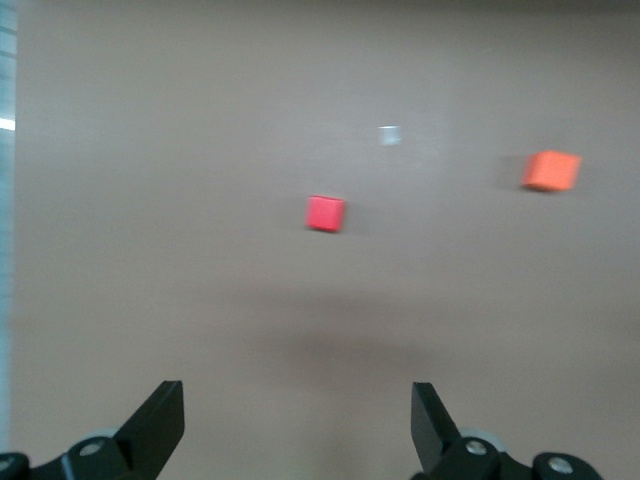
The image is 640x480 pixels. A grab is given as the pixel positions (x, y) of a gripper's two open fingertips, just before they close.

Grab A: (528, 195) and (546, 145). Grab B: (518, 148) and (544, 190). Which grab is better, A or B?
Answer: A

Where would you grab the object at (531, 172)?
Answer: [[539, 200], [552, 143]]

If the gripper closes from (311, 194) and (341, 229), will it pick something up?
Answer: Yes

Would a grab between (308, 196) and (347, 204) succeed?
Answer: Yes

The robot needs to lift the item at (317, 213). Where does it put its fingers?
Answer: [[304, 208], [346, 216]]

